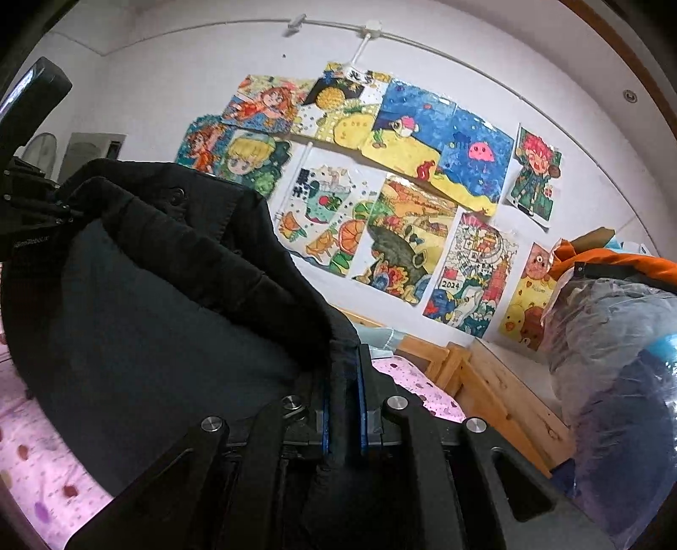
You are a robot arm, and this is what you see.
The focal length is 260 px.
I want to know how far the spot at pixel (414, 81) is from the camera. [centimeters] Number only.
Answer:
69.6
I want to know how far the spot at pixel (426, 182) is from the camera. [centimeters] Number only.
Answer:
75.7
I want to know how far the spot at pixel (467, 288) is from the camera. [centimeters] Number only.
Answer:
80.1
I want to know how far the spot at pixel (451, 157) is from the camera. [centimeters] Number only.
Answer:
73.2
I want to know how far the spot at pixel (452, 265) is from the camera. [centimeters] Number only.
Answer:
79.4
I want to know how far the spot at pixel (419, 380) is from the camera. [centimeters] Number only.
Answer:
51.0
